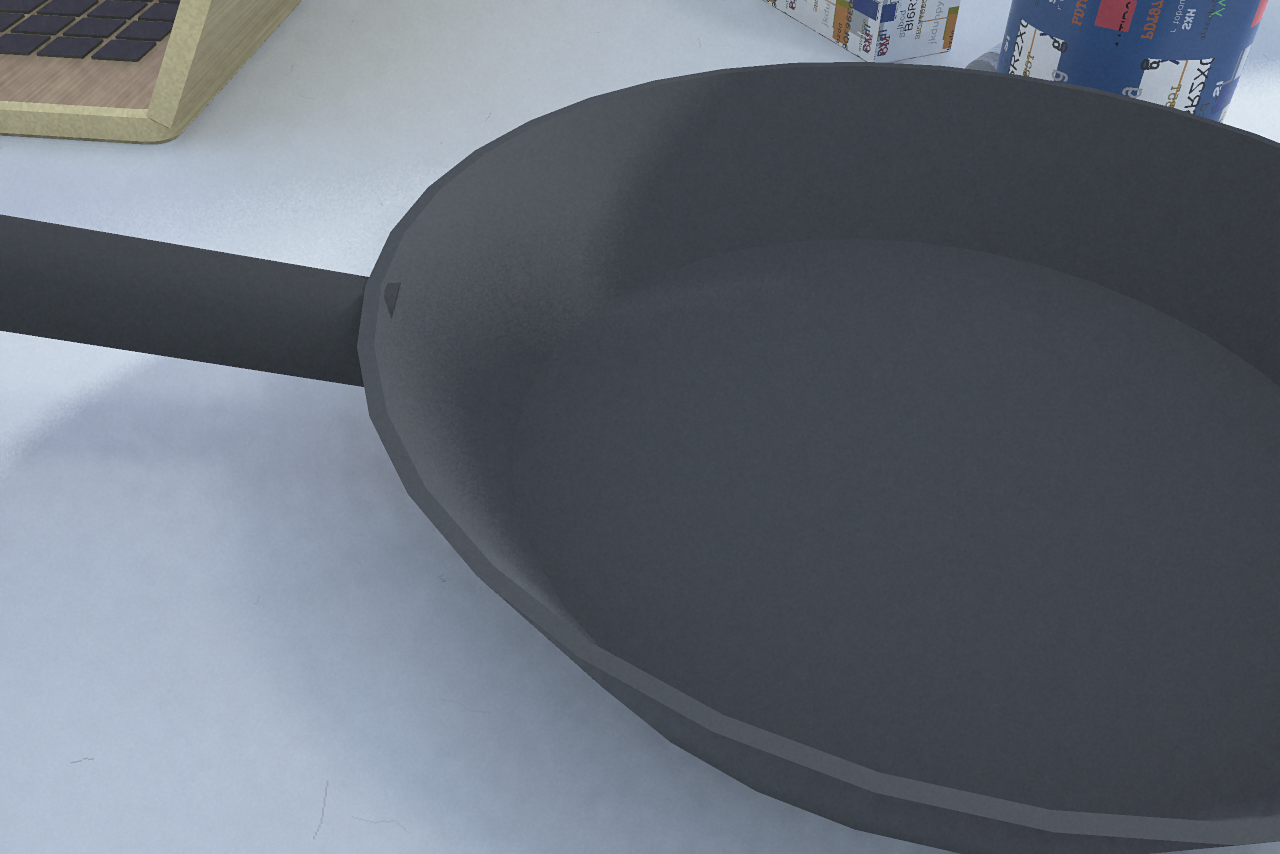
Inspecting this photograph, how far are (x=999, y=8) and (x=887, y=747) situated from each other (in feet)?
1.30

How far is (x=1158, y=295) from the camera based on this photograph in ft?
0.98

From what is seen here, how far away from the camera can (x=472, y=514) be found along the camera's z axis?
0.20 metres

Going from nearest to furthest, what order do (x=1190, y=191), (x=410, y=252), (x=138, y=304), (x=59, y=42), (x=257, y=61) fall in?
1. (x=138, y=304)
2. (x=410, y=252)
3. (x=1190, y=191)
4. (x=59, y=42)
5. (x=257, y=61)

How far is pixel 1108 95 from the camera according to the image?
306mm

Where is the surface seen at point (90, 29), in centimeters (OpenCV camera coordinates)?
(-19.6, -14.2, 40.7)

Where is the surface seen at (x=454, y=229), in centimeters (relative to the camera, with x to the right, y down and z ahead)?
(-4.1, -4.4, 25.4)

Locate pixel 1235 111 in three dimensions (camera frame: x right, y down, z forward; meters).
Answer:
(0.216, -0.114, 0.413)

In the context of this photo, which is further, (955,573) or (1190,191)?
(1190,191)

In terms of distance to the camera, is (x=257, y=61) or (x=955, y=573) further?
(x=257, y=61)

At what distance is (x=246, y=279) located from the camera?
0.22 metres

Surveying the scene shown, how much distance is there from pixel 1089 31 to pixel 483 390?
0.22m

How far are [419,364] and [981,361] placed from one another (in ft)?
0.46

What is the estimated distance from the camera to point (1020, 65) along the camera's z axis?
1.178 ft

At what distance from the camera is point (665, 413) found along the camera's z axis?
0.851 ft

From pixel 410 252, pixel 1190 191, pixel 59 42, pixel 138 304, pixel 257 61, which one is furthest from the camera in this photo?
pixel 257 61

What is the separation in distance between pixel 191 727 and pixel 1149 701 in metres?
0.17

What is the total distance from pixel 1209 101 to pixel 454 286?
243 millimetres

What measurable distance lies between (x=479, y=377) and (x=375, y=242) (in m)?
0.10

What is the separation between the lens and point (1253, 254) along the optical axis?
0.936 feet

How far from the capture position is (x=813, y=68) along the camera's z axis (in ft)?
1.04

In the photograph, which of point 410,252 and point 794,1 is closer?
point 410,252

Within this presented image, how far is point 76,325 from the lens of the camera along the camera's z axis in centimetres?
21.3
